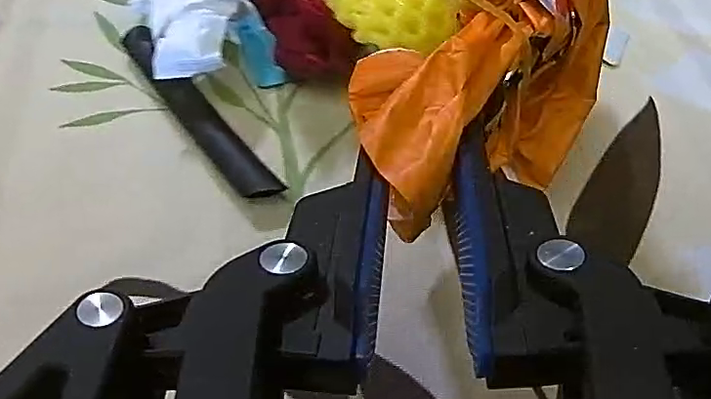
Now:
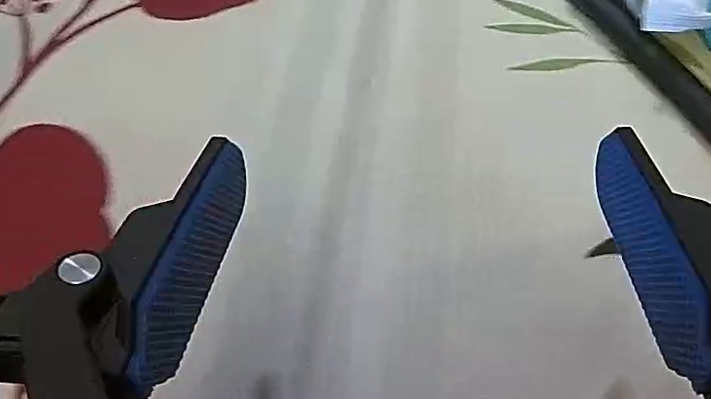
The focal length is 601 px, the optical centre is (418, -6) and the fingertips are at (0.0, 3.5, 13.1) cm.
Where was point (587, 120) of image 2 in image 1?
[114, 172]
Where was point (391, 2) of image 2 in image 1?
out of view
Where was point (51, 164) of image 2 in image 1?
out of view
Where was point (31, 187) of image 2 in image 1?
out of view
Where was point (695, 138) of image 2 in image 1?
[216, 180]
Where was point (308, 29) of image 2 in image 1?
out of view
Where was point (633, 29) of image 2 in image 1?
[155, 78]
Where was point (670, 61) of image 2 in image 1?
[201, 104]
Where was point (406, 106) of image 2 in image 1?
out of view
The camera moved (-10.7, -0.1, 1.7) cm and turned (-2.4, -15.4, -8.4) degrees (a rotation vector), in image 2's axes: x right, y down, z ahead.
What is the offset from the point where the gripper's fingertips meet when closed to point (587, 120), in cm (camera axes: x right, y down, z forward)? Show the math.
In image 1: (114, 172)
Lens distortion: too large to triangulate
Estimated depth ≈ 17.4 cm
Right of the camera ≈ 5.1 cm
Down from the camera ≈ 3.8 cm
Offset = (right, down, depth) − fingertips = (5.1, 3.8, 17.4) − (0.0, 3.5, 13.1) = (5.1, 0.3, 4.3) cm
Would the fingertips close on that exact spot? no
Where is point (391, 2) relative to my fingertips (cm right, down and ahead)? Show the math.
In image 1: out of view, so can't triangulate
Estimated depth ≈ 21.2 cm
Right of the camera = (x − centre x) × depth / focal length = (391 − 418) × 21.2 / 601 = -1.0 cm
Down from the camera = (y − centre y) × depth / focal length = (2 − (-6)) × 21.2 / 601 = 0.3 cm
Offset = (right, down, depth) − fingertips = (-1.0, 0.3, 21.2) − (0.0, 3.5, 13.1) = (-1.0, -3.2, 8.1) cm
Would the fingertips close on that exact spot? no
